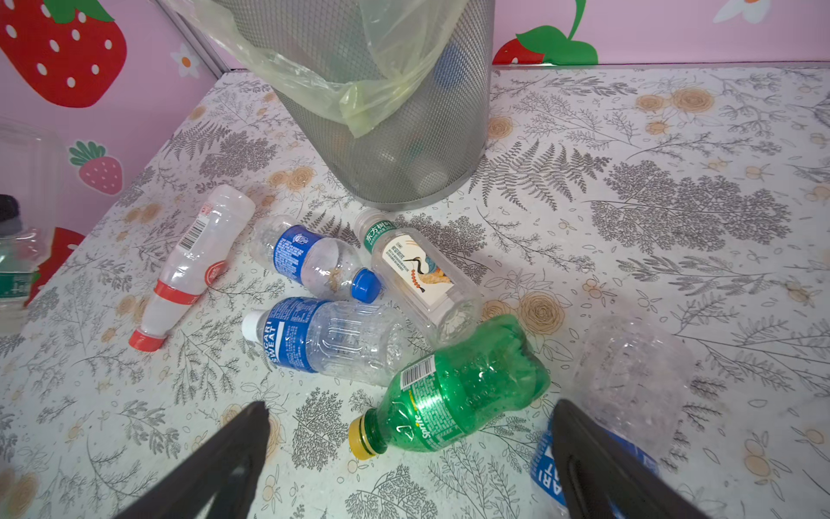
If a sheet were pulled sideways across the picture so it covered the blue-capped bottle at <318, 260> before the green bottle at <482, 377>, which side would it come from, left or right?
left
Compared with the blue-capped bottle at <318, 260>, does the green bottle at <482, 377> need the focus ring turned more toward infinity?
no
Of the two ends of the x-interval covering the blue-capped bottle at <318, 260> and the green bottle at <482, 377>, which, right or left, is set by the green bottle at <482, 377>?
right
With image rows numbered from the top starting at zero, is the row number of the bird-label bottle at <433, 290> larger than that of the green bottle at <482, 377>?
no
